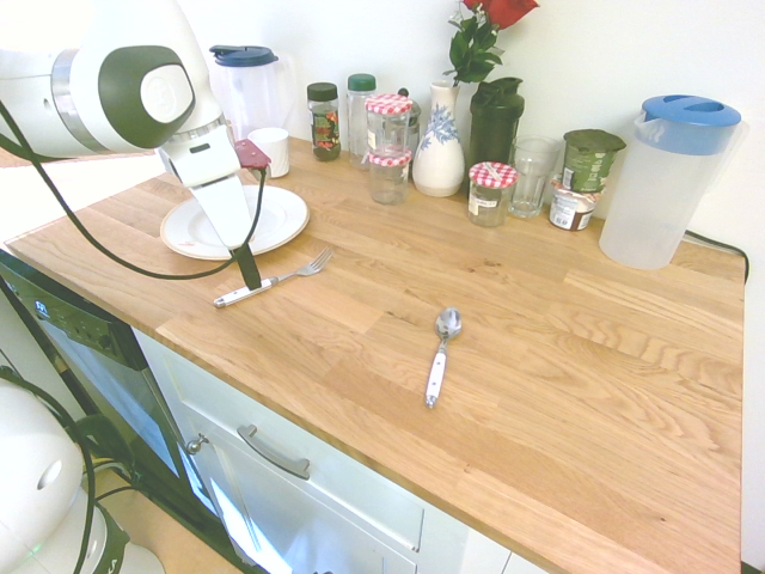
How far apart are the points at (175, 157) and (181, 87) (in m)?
0.08
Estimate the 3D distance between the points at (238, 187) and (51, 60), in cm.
18.7
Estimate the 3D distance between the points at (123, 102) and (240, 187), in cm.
14.1
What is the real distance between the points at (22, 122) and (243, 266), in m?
0.26
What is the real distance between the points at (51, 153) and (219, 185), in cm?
15.1
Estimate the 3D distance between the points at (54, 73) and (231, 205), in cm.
18.5
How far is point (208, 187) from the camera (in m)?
0.51
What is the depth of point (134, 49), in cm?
40.3
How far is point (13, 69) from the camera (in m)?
0.41
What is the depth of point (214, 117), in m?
0.53
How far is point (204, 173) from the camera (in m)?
0.49
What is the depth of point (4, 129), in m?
0.42
